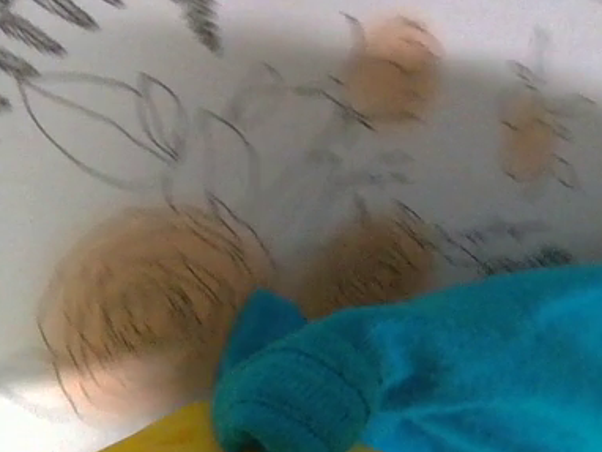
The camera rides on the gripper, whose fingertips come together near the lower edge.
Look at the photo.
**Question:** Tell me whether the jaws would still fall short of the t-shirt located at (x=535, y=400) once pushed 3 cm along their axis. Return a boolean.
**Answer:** false

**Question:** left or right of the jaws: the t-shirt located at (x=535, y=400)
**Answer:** right

